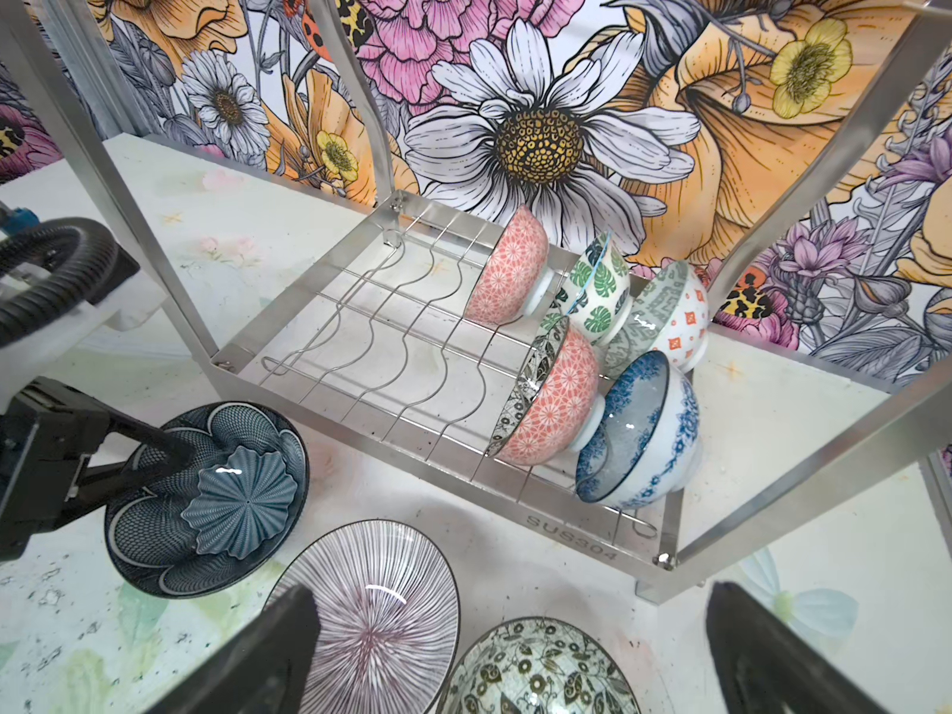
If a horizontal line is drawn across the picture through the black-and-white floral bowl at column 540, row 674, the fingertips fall above it.
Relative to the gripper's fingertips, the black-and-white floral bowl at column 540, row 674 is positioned 1.9 cm to the right, 16.4 cm down and 7.5 cm forward.
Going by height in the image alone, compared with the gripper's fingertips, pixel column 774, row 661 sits lower.
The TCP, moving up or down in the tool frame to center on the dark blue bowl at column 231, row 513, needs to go 12.3 cm down.
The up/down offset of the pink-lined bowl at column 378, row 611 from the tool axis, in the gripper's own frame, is 16.8 cm down.
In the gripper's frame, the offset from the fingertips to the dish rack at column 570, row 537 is 4.2 cm to the right, 12.8 cm down and 13.8 cm forward.
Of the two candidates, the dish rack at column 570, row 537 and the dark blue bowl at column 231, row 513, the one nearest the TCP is the dish rack.
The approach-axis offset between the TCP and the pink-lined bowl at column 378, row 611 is 11.6 cm.
